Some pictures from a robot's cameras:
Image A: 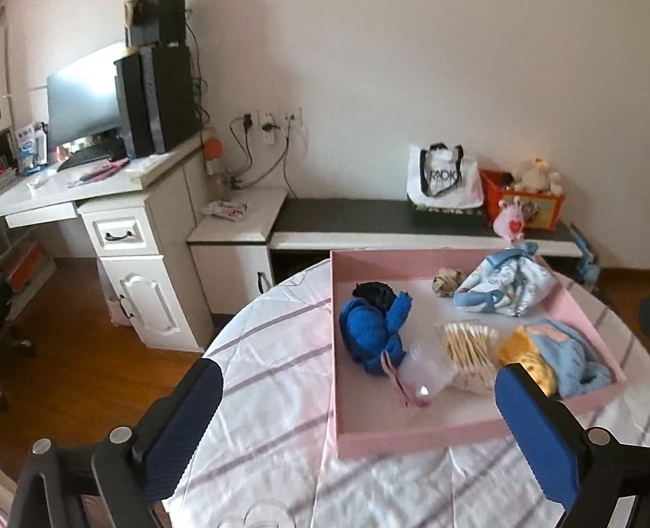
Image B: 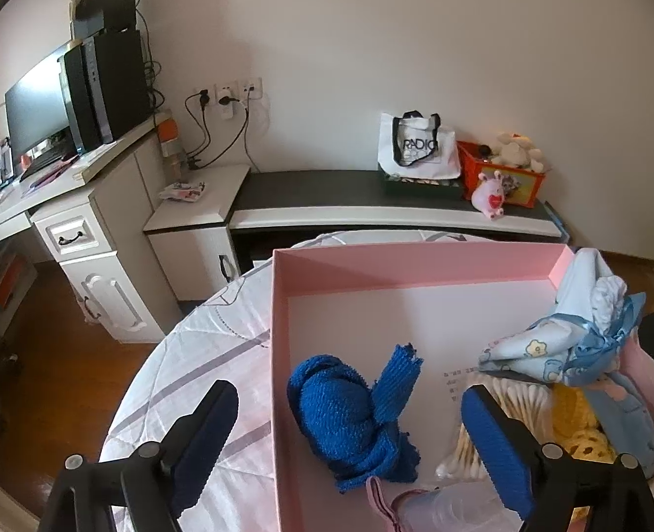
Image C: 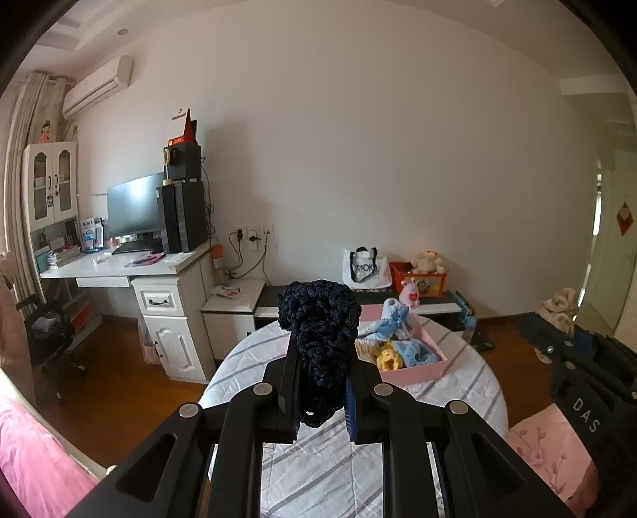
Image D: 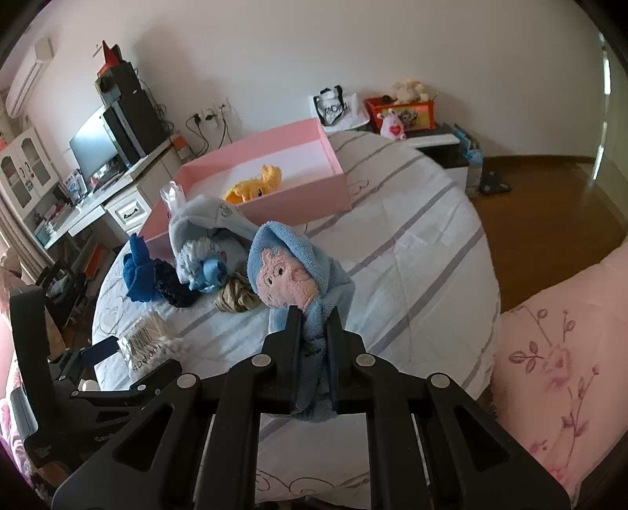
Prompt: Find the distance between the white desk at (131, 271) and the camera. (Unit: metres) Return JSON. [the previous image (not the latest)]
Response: {"answer_m": 1.055}

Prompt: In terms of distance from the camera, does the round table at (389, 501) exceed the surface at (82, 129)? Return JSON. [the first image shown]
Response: {"answer": false}

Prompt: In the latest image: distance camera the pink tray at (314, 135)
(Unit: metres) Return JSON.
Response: {"answer_m": 0.403}

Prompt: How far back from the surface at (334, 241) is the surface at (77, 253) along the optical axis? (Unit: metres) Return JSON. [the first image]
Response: {"answer_m": 0.535}

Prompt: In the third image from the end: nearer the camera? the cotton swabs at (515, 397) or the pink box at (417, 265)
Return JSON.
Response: {"answer": "cotton swabs"}

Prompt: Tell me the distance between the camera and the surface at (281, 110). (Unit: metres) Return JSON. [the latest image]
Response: {"answer_m": 1.153}

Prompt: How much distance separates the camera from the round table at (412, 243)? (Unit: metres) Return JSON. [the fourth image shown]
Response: {"answer_m": 0.199}

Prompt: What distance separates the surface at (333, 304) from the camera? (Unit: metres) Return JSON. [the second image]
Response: {"answer_m": 0.260}

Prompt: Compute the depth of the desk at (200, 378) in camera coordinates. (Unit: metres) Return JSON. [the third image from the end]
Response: {"answer_m": 0.204}

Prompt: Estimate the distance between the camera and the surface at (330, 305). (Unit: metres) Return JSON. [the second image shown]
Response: {"answer_m": 0.258}

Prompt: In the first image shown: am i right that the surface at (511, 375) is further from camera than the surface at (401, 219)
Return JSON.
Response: {"answer": false}

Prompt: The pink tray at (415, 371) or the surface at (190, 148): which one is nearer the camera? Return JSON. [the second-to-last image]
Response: {"answer": "pink tray at (415, 371)"}

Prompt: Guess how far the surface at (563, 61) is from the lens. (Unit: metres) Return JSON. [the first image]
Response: {"answer_m": 0.888}

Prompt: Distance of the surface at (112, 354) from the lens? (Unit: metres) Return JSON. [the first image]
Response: {"answer_m": 1.261}

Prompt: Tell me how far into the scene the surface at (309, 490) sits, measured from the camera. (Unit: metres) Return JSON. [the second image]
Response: {"answer_m": 0.146}

